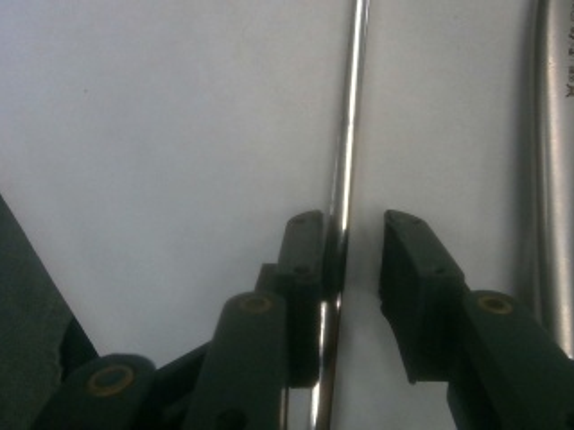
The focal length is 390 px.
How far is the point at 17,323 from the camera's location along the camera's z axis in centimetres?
17.8

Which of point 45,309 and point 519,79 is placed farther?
point 45,309

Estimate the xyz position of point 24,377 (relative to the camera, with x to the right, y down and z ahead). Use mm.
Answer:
(-114, 71, 179)

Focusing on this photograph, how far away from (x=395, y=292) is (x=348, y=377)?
45 millimetres

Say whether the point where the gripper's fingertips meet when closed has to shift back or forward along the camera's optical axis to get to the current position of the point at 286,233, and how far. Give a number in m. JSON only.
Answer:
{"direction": "back", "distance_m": 0.026}

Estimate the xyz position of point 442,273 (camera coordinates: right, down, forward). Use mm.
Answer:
(28, 10, 68)

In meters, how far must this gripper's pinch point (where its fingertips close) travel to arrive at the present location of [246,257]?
0.030

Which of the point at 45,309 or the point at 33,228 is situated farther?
the point at 45,309

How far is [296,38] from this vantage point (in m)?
0.108

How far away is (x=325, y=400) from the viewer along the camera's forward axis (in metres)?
0.112

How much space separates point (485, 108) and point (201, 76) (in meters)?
0.080

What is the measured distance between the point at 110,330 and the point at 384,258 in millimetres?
83

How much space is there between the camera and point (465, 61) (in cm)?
10.4

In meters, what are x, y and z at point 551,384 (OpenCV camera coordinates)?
(0.034, 0.022, 0.048)

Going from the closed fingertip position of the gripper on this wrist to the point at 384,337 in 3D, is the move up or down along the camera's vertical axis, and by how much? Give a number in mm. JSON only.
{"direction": "down", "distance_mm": 29}

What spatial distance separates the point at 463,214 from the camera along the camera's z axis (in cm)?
10.6

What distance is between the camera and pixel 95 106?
115 millimetres

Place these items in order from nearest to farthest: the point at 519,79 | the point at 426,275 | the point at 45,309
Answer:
the point at 426,275, the point at 519,79, the point at 45,309

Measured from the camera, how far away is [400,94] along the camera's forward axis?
106 millimetres

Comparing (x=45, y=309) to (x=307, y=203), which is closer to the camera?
(x=307, y=203)

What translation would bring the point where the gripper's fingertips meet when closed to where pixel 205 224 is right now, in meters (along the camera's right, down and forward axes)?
(-0.041, -0.004, 0.002)

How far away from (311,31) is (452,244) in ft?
0.235

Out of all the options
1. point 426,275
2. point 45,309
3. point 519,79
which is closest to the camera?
point 426,275

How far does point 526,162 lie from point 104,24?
124 millimetres

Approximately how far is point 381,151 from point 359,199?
0.015 metres

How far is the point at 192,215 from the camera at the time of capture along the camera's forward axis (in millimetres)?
114

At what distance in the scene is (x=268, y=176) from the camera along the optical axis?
0.364ft
